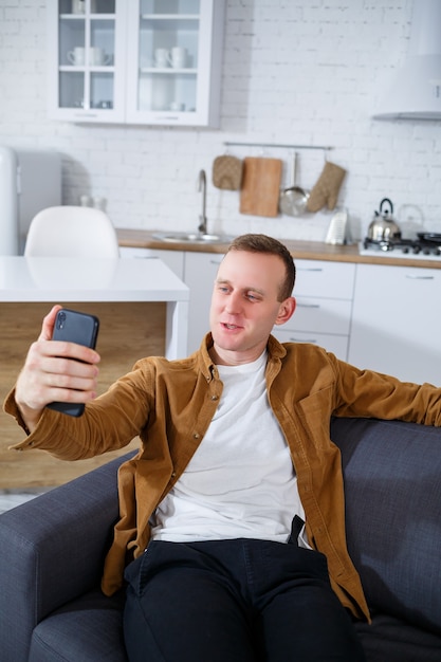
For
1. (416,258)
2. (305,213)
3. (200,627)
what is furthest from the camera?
(305,213)

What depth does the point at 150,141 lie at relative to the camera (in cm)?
435

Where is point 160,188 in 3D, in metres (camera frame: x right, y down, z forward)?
(-0.38, -0.90, 4.41)

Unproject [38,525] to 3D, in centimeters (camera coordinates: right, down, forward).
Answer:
(-35, 37, 134)

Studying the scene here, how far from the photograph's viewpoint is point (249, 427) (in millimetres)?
1464

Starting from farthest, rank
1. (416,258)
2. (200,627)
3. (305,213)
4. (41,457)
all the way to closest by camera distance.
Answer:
(305,213) > (416,258) > (41,457) > (200,627)

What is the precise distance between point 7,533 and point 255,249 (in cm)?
75

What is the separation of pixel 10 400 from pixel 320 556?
0.68 metres

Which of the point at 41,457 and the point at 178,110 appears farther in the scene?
the point at 178,110

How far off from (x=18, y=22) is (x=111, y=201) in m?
1.21

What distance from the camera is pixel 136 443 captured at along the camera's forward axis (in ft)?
8.42

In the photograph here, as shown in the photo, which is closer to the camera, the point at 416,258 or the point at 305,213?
the point at 416,258

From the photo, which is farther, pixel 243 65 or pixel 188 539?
pixel 243 65

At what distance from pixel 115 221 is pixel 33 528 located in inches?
132

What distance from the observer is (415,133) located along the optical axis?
13.4 ft

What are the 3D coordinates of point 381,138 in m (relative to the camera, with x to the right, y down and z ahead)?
(0.96, -1.15, 4.12)

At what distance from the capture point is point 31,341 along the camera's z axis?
2432mm

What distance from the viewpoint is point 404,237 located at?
13.8 ft

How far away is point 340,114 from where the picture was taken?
4137 mm

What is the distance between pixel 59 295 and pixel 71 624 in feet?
3.74

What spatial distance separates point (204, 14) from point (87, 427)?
319cm

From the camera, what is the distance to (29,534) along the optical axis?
4.29 feet

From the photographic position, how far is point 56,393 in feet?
3.45
